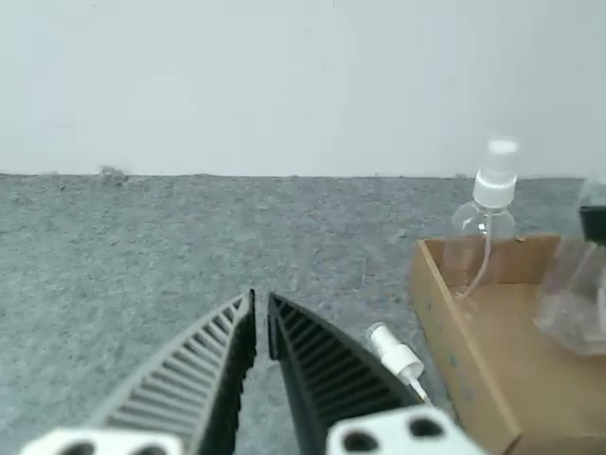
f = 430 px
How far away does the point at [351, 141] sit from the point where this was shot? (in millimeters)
565 millimeters

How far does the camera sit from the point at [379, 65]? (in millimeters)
511 millimeters

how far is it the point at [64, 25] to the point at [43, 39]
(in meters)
0.034 meters

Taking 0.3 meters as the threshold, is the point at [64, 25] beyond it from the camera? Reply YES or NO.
YES

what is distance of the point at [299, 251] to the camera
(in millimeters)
459 millimeters

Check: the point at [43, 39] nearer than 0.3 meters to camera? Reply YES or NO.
NO

